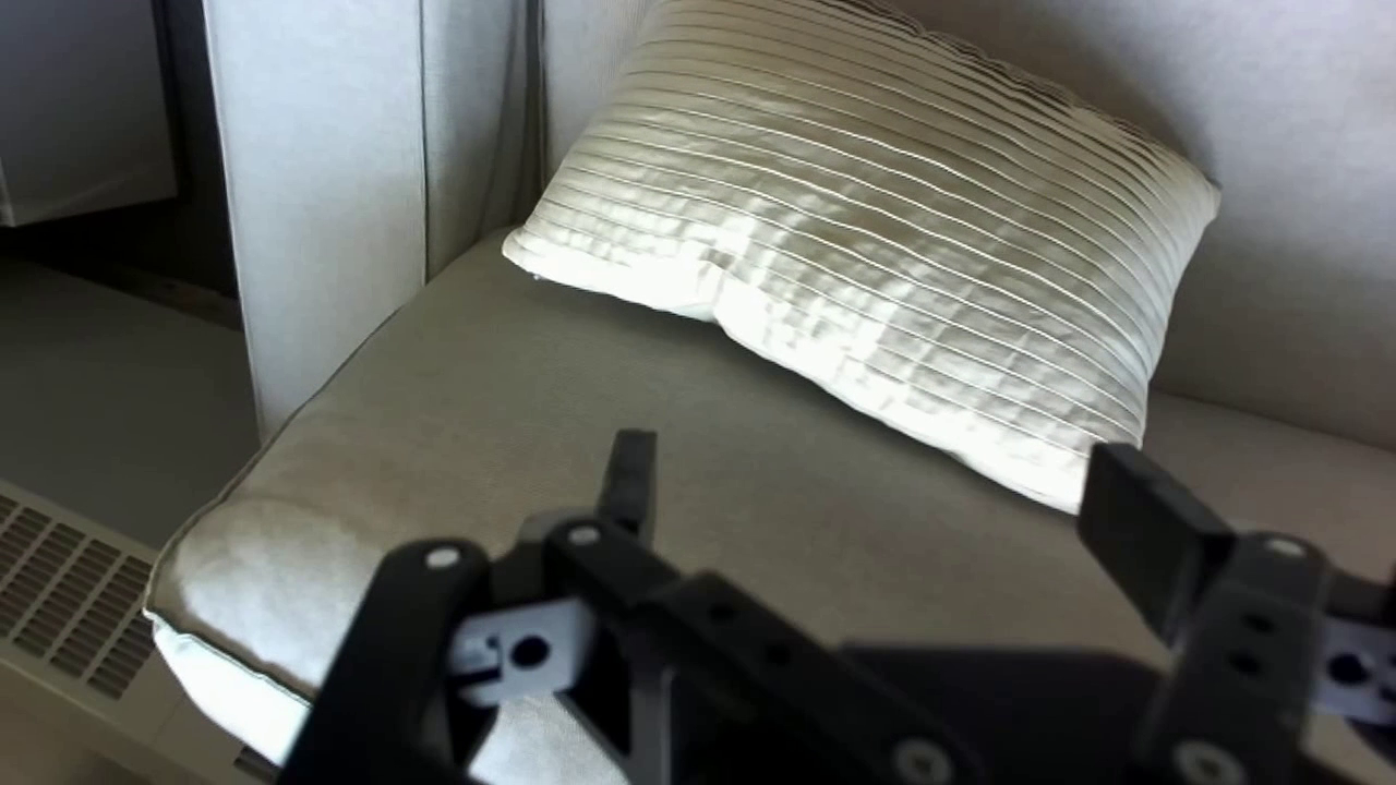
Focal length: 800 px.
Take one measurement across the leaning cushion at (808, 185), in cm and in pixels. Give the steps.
True span ≈ 37.3 cm
Opposite edges: (611, 96), (1162, 344)
Apparent span = √((1162 − 611)² + (344 − 96)²) = 604 px
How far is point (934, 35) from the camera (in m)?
0.507
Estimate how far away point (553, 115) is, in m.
0.713
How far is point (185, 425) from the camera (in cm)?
97.1
